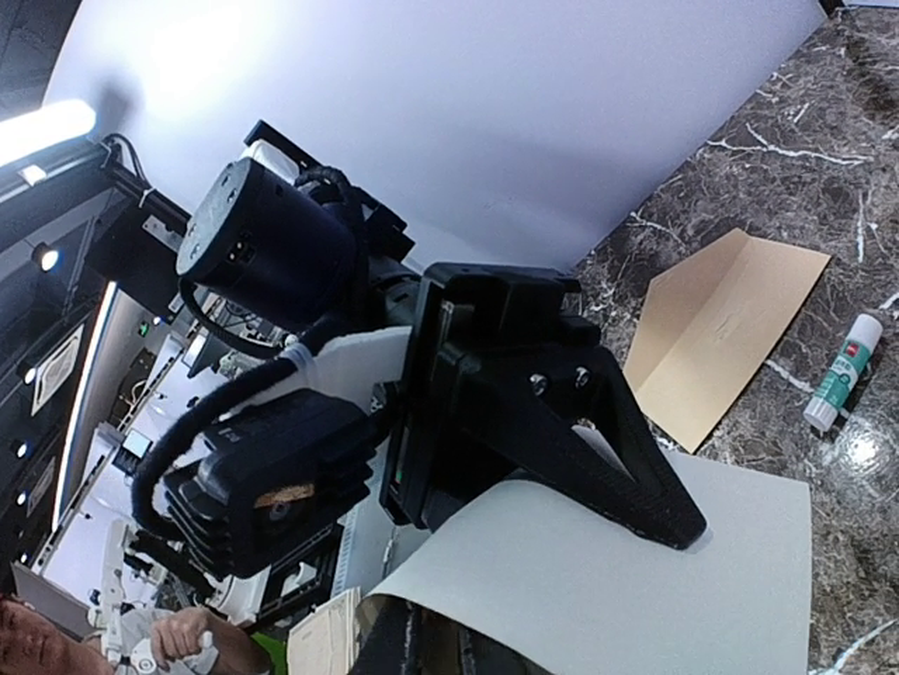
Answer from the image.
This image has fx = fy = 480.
Operator: In 3D, how far are the fingertips from the glue stick? Round it. Say it as you would aloud.
Robot: thirty-two centimetres
Operator: Find the left/right offset of the envelope located at <719, 310> relative to the tips of the gripper. Round it. Say it as you would aloud.
Robot: right twenty-seven centimetres
Operator: Robot, how far forward along the gripper's axis is the envelope located at <719, 310> from your fingertips? Round it. Say it as you would aloud.
Robot: thirty-two centimetres
